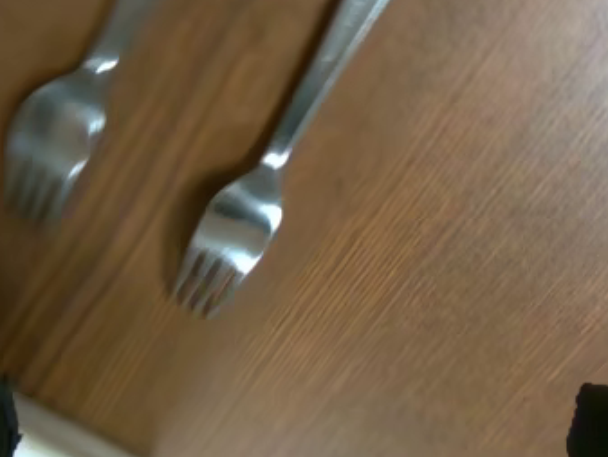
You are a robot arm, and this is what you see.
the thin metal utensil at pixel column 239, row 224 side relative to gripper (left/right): Left
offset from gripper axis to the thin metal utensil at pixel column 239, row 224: 0.020 m left, then 0.036 m down
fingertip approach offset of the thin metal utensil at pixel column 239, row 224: 0.134 m
